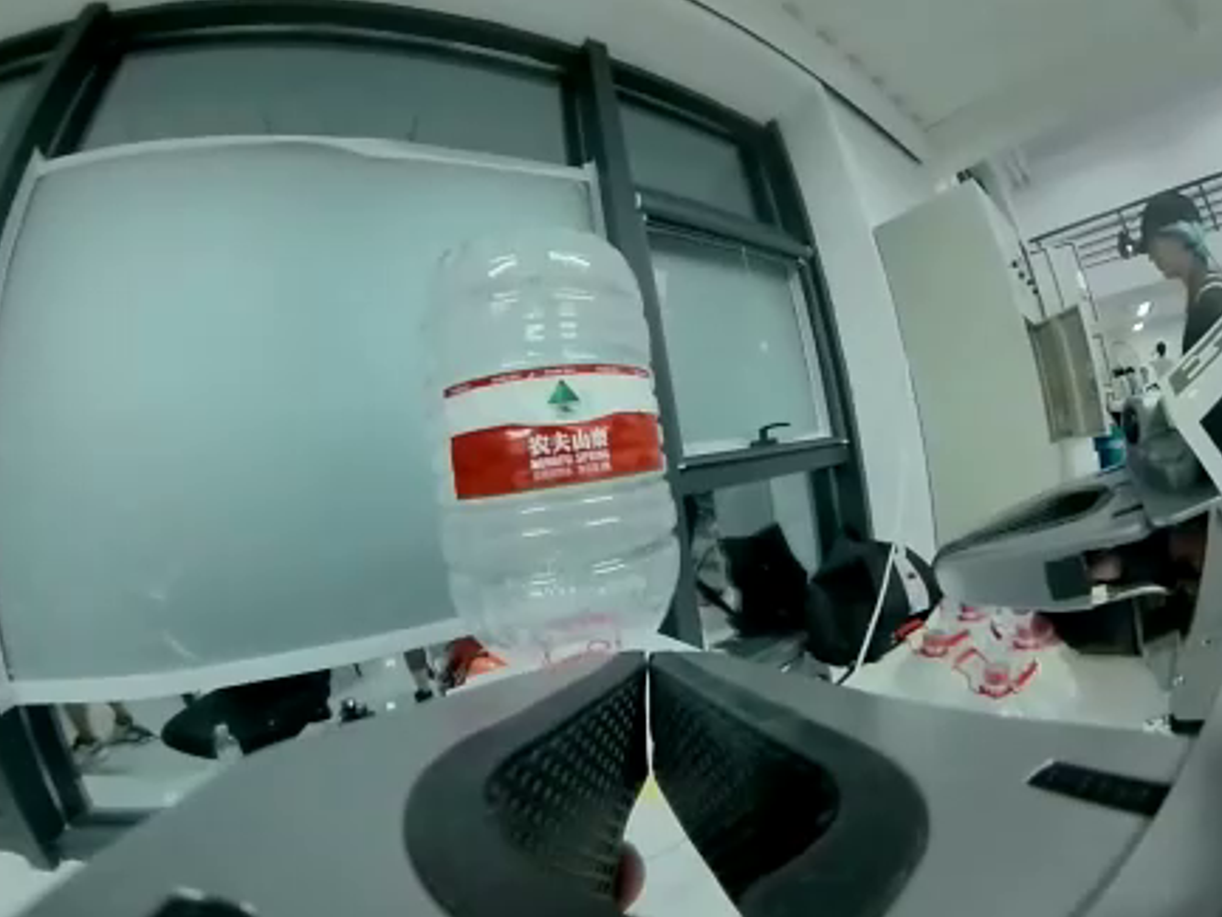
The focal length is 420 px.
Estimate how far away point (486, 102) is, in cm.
107.4
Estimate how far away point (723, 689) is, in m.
0.085
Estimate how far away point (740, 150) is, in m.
1.708
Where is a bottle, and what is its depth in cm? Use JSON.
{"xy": [557, 500], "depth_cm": 33.6}
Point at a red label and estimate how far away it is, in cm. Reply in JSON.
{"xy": [495, 461], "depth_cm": 33.6}
